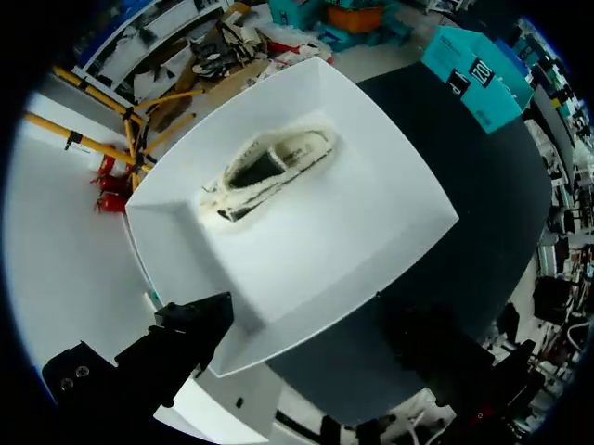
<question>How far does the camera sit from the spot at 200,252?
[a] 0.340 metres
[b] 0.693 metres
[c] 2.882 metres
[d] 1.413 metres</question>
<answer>a</answer>
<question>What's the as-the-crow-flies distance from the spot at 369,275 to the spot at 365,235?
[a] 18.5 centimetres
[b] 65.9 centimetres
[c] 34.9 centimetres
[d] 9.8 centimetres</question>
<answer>d</answer>
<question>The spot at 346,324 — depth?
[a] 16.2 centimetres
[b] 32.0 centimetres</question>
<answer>b</answer>
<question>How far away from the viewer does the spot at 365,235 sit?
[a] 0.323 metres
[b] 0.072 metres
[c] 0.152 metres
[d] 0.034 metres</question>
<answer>a</answer>
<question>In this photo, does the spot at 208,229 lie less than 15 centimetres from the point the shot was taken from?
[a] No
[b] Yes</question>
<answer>a</answer>
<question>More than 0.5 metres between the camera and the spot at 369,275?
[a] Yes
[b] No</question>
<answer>b</answer>
